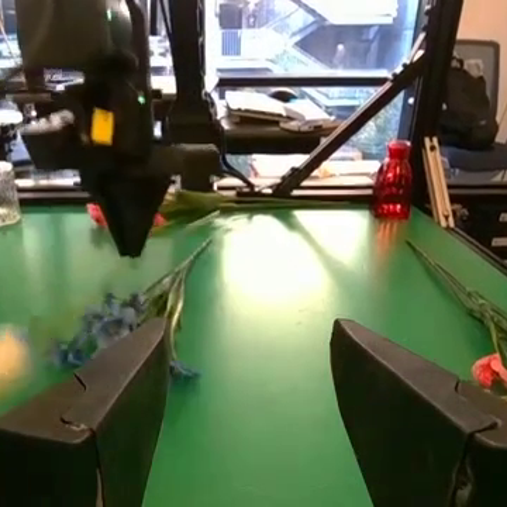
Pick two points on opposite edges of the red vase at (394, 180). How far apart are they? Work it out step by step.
Real size ~ 5.2 cm
Edges: (375, 180), (410, 180)
Size in pixels = 410 - 375 = 35 px
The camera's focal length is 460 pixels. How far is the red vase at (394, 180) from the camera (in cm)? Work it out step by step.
Depth = focal length * real size / size in pixels = 460 * 5.2 / 35 = 68.3 cm
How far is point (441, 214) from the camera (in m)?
0.68
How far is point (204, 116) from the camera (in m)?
0.69
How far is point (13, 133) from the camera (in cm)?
217.8
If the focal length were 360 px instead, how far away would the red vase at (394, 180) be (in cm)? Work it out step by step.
Depth = focal length * real size / size in pixels = 360 * 5.2 / 35 = 53.5 cm
